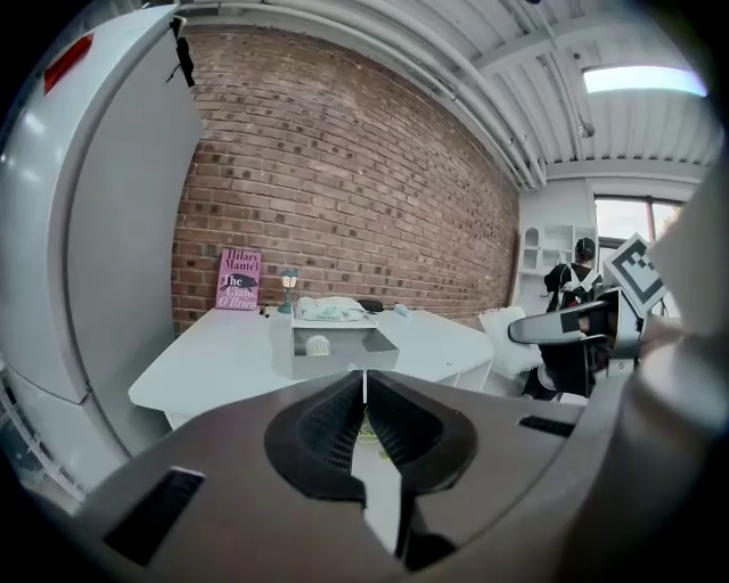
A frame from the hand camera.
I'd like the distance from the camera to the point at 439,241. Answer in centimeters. Around 117.9 centimeters
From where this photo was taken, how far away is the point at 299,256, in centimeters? Around 76.2 centimeters
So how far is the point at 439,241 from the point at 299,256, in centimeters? Around 96.9 centimeters
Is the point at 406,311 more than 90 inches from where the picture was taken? No
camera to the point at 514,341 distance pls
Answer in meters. Around 0.143 meters
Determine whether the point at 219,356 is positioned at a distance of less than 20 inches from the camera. Yes
